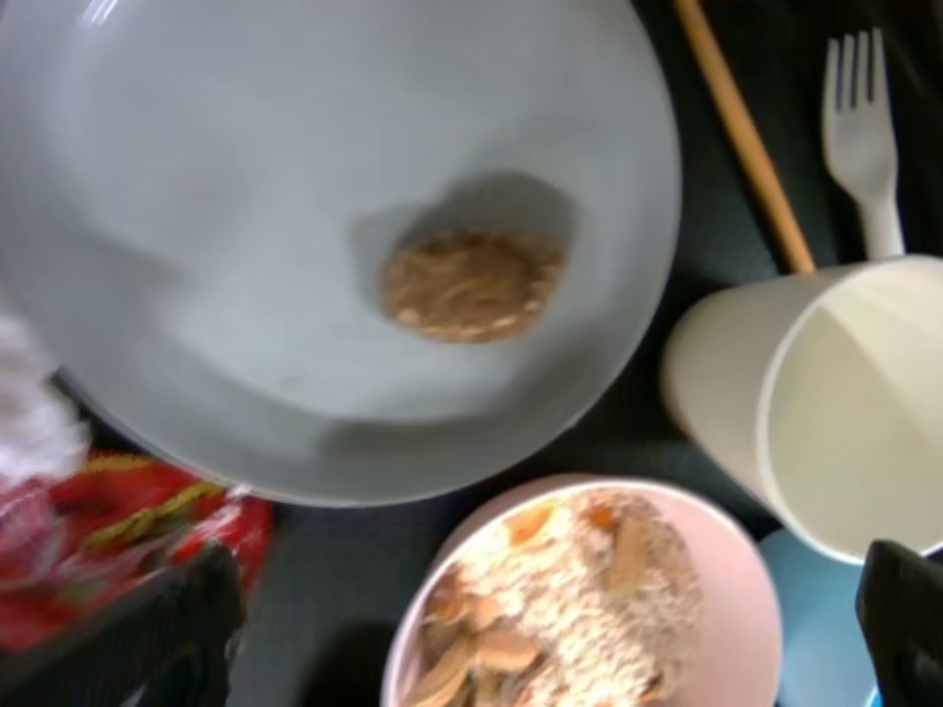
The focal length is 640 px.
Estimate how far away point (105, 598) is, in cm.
16.0
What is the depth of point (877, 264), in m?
0.147
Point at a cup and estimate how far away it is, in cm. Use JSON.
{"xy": [849, 370], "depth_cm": 19.7}
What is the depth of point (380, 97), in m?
0.193
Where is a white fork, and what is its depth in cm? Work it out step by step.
Location: (861, 156)
Edges: (823, 151), (895, 141)
Apparent span = √((895 - 823)² + (151 - 141)²) = 73 px
Actual span ≈ 2.6 cm
Distance = focal length · actual span / apparent span = 640 · 2.6 / 73 = 22.8 cm
